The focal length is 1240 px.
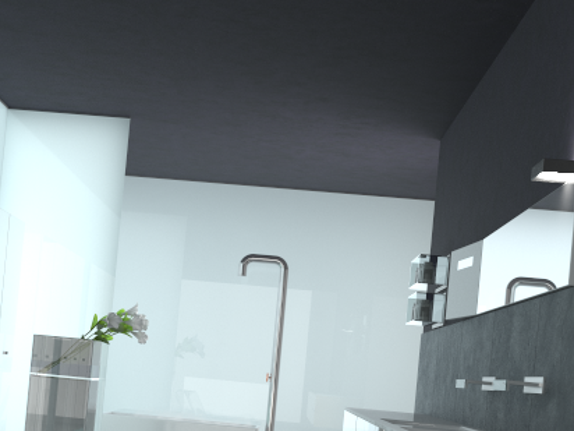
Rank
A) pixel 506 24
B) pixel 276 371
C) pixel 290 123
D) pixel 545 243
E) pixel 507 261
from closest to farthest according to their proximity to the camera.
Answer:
pixel 545 243 → pixel 507 261 → pixel 506 24 → pixel 290 123 → pixel 276 371

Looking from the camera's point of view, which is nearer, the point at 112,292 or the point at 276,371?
the point at 112,292

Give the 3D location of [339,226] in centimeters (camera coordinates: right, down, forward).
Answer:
(67, 16, 1634)

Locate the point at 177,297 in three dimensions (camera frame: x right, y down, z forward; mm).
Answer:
(-1441, 1079, 16212)

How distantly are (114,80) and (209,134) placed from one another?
7.53 feet

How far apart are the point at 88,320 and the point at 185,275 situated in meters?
3.97

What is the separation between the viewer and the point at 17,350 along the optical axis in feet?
40.4

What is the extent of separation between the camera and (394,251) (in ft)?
53.5

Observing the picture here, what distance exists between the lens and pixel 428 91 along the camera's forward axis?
10.6 m

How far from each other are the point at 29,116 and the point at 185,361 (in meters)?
4.74

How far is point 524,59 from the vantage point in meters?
8.18

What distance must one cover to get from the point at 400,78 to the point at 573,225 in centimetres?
438

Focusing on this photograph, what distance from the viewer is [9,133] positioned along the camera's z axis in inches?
496

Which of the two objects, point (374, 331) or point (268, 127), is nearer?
point (268, 127)

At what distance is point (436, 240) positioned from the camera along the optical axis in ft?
39.4

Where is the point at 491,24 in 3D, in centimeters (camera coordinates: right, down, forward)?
(135, -126, 861)

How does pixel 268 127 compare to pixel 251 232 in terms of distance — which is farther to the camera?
pixel 251 232

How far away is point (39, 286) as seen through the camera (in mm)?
12393

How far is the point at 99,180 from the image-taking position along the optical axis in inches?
493

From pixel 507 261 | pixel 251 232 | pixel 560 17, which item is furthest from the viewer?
pixel 251 232

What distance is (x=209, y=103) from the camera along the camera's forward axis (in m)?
11.7

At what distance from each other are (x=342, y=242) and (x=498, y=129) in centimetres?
746

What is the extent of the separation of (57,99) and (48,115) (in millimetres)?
591
